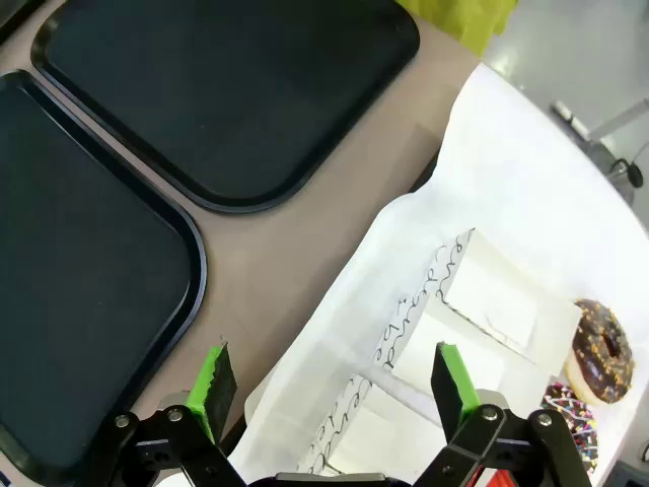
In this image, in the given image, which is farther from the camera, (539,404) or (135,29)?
(135,29)

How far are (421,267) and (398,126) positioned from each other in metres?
0.121

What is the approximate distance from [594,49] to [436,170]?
1.955 metres

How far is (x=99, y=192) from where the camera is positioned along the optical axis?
0.241 meters

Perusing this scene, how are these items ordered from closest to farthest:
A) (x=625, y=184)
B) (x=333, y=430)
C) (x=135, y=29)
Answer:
(x=333, y=430)
(x=135, y=29)
(x=625, y=184)

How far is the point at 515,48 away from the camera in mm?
1459

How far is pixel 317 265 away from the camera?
25.2cm

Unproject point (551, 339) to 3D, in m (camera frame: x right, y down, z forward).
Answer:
(0.152, 0.060, 0.210)

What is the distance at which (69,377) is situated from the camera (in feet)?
0.711

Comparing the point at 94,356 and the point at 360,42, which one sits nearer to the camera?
the point at 94,356

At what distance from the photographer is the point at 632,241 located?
259mm

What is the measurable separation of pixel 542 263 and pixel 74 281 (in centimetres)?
35.0

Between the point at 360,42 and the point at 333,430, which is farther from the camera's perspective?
the point at 360,42

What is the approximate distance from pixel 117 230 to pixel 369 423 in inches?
8.48

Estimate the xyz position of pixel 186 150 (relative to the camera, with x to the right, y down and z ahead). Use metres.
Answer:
(-0.104, -0.075, 0.254)

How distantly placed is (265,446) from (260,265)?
0.391 feet

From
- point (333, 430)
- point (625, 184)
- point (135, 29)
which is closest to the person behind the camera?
point (333, 430)

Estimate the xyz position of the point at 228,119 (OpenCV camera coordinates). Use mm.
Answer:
(-74, -100, 262)

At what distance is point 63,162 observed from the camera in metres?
0.240

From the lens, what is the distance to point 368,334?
20.9 cm

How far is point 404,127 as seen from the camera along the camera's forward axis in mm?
276

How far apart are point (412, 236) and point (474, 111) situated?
11.3 cm

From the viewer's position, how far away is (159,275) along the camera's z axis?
0.239 m
